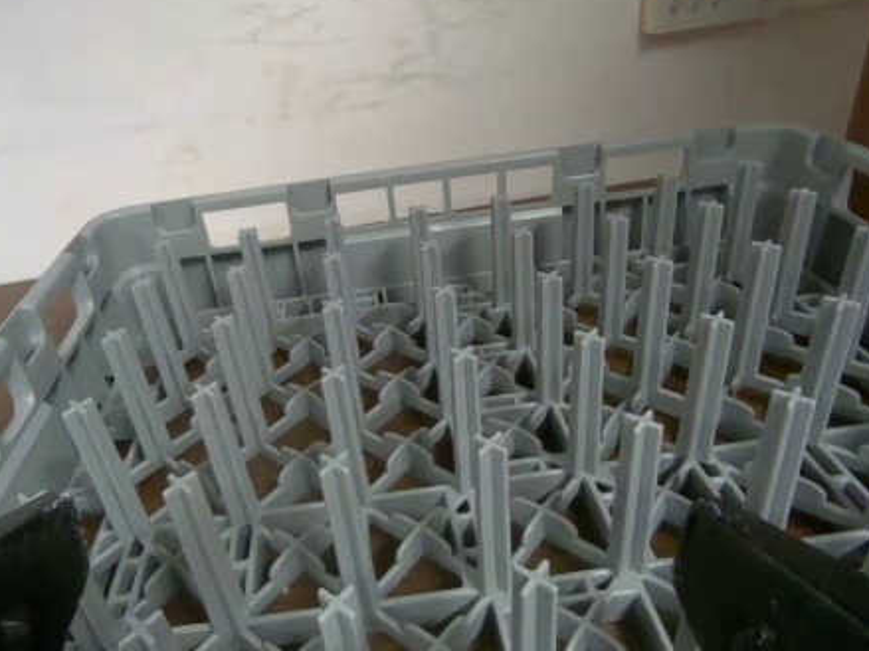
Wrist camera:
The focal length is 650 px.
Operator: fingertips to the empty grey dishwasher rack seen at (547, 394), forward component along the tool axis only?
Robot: about 0.23 metres
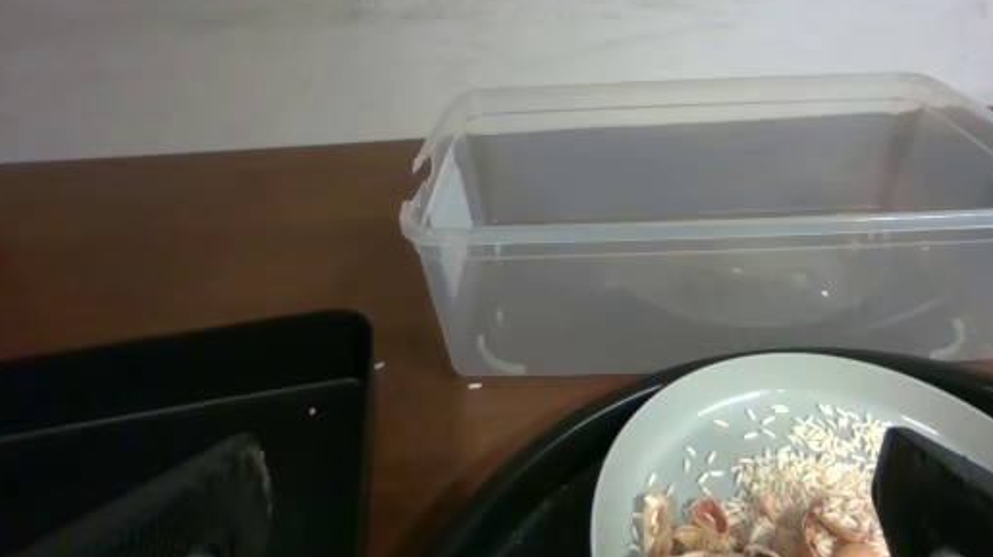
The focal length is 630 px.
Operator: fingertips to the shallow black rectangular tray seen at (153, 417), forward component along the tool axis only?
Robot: about 0.18 metres
